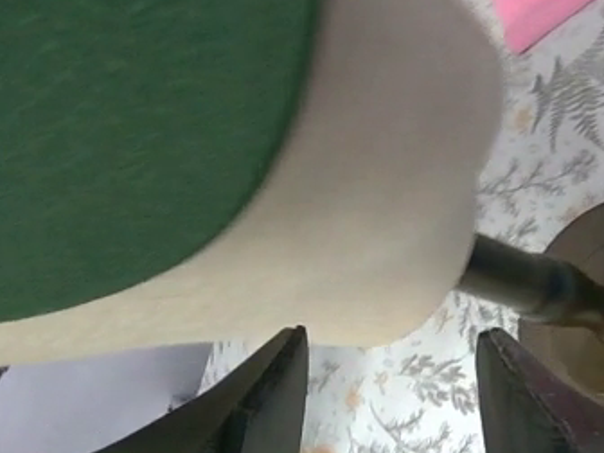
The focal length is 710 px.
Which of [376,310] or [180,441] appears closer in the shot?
[180,441]

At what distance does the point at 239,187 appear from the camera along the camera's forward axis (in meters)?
0.10

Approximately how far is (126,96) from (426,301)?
0.17 m

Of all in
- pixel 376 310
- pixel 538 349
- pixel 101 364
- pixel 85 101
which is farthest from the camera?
pixel 101 364

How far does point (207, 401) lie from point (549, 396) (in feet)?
0.17

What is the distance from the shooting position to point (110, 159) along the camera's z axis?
0.361 feet

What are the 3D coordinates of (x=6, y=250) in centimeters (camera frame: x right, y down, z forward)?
(-4.8, 0.4, 12.1)

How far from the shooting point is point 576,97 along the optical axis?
1.582 feet

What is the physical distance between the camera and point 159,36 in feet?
0.34

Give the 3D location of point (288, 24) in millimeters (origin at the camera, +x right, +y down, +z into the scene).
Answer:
(-2, -27, 96)

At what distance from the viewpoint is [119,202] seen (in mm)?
110

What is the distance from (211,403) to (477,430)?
408 millimetres

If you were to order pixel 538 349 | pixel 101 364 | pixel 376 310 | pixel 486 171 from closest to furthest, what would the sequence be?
pixel 376 310
pixel 538 349
pixel 486 171
pixel 101 364

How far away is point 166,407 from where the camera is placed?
0.86 metres

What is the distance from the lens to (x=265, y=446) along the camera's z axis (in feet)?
0.31

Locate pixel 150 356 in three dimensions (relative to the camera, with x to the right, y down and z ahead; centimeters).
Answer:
(-17.5, 15.3, 84.4)

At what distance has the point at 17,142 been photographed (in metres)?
0.12

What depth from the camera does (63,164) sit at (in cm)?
11.4

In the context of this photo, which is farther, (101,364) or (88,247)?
(101,364)

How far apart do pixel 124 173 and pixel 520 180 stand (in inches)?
17.19

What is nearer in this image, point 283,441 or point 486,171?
point 283,441

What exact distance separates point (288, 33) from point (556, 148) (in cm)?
43.0

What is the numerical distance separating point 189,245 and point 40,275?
0.100 feet
